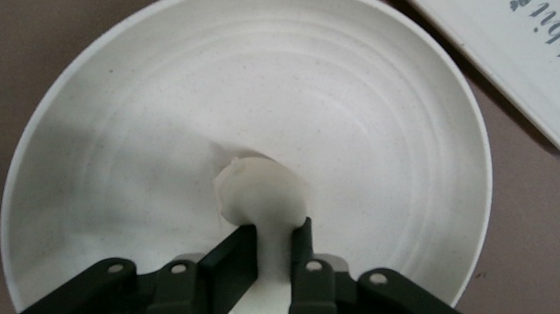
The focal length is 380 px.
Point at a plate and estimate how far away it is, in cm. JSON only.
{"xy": [299, 72], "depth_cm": 16.0}
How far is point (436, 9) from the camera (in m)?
0.17
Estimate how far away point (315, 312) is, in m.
0.09
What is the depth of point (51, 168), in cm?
13.5
